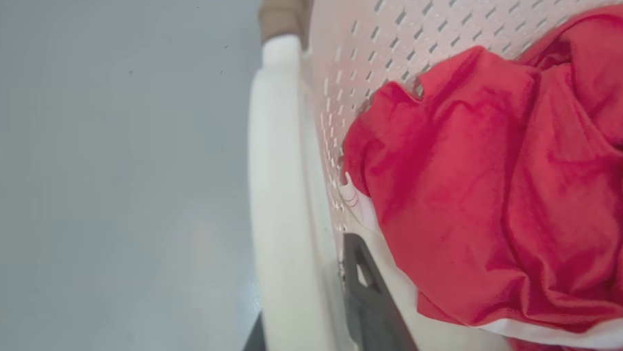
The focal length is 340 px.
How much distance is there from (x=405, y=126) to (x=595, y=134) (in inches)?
3.60

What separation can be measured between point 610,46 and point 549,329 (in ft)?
0.462

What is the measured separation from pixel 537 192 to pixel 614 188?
0.121ft

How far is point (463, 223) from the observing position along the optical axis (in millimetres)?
150

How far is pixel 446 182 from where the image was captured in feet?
0.508

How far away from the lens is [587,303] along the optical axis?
138 mm

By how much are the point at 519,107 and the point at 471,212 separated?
60mm

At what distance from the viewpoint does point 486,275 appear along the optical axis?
14.5cm

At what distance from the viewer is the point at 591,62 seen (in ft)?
0.530

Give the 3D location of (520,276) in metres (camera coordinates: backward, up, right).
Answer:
(-0.145, -0.046, 0.097)

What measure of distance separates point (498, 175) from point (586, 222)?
4.6 centimetres

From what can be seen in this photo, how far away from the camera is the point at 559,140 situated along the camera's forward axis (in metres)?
0.157

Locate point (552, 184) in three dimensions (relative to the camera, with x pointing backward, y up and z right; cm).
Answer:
(-15.2, -0.4, 11.5)

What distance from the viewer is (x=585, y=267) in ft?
0.477

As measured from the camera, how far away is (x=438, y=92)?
0.170 m

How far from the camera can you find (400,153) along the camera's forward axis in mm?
163

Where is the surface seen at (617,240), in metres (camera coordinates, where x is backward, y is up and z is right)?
(-0.142, -0.030, 0.143)

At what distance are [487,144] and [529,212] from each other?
0.126ft
